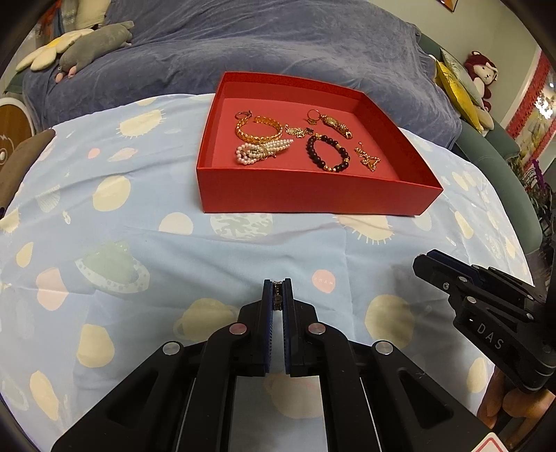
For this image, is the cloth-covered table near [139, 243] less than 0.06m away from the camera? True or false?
false
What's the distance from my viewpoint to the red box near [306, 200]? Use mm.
174mm
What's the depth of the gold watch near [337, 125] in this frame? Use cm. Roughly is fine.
28cm
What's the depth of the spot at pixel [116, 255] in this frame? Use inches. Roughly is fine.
5in
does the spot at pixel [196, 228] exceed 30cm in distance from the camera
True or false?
false
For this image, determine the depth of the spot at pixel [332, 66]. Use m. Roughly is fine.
0.60m
